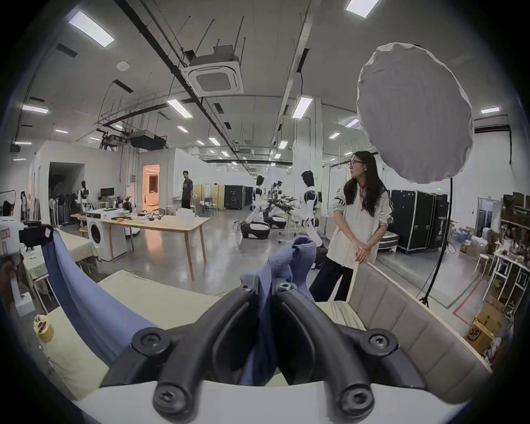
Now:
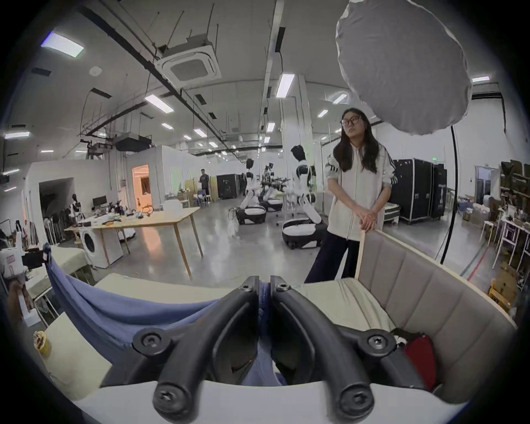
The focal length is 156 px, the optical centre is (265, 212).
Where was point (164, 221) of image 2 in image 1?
[176, 228]
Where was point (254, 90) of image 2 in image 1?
[272, 106]
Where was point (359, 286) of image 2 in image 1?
[348, 309]
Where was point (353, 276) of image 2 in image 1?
[344, 299]
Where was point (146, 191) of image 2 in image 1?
[153, 190]
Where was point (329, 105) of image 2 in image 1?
[342, 129]
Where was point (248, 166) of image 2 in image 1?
[258, 183]
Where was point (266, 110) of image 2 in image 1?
[280, 127]
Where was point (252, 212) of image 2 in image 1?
[257, 228]
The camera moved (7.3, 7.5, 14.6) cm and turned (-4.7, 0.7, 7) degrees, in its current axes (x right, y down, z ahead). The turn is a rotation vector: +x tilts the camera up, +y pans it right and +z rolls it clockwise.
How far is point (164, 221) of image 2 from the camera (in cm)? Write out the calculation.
In image 1: (176, 228)
Lens distortion: too large to triangulate
Estimated depth: about 151.8 cm
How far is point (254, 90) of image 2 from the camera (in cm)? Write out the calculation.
In image 1: (272, 106)
Lens distortion: too large to triangulate
Estimated depth: about 521.3 cm
